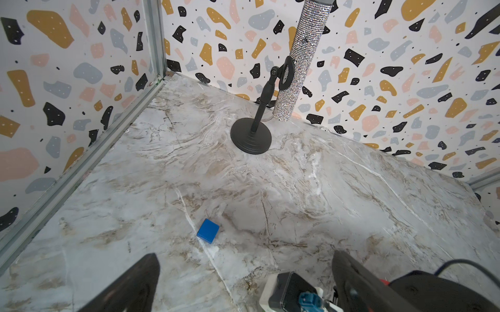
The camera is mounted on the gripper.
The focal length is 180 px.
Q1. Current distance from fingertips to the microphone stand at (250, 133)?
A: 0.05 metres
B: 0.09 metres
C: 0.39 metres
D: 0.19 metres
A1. C

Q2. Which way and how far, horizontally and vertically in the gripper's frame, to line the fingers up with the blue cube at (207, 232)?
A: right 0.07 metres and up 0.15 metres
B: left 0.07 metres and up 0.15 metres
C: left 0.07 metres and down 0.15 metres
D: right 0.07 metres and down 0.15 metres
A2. C

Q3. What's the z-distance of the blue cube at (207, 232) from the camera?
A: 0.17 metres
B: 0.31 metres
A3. B

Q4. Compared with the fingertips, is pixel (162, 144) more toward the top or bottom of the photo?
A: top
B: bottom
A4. A

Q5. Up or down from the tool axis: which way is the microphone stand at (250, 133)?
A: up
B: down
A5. B

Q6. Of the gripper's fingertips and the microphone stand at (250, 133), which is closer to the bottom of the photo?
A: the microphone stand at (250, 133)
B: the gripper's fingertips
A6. B

